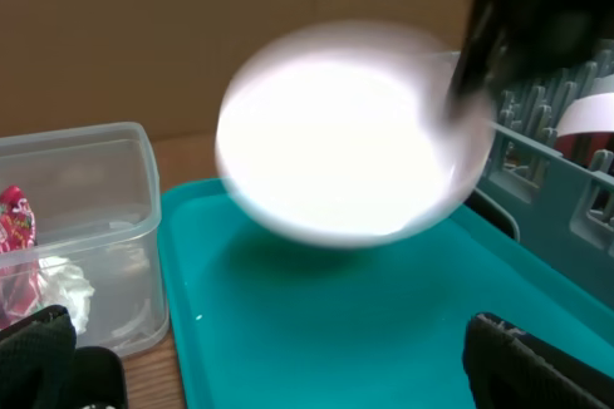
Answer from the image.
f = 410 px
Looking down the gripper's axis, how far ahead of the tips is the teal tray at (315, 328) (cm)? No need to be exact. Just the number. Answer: 15
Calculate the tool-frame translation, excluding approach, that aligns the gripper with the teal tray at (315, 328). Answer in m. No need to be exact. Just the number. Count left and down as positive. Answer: -0.03, 0.16
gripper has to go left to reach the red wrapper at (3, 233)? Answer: yep
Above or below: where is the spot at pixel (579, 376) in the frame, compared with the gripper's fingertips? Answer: below
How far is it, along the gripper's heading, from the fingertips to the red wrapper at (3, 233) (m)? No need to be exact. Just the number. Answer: 0.21
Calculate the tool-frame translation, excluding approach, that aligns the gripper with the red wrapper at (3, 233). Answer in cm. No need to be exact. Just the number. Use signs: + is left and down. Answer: 22, 11
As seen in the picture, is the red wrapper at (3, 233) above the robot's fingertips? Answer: yep
